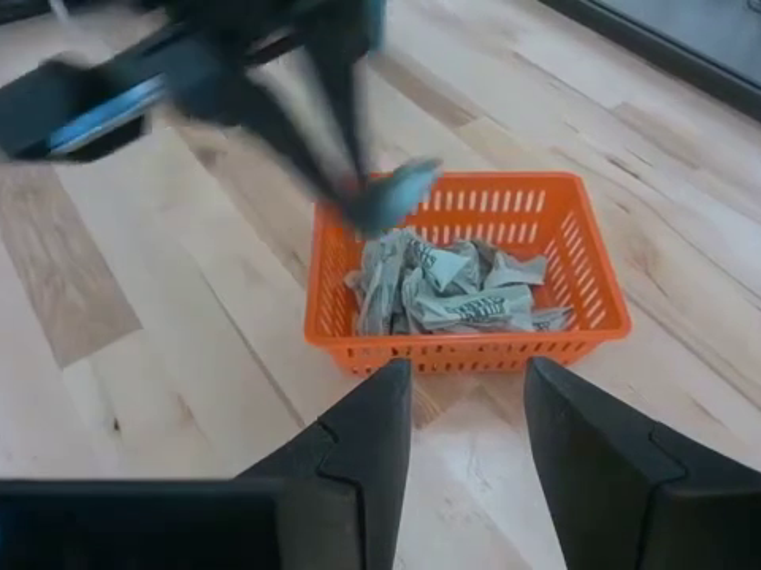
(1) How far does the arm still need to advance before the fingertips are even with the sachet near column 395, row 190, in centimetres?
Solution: 9.9
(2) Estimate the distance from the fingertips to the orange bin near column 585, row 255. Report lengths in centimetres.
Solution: 19.6
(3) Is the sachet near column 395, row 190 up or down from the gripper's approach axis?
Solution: up
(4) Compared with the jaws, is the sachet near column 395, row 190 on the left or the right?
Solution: left
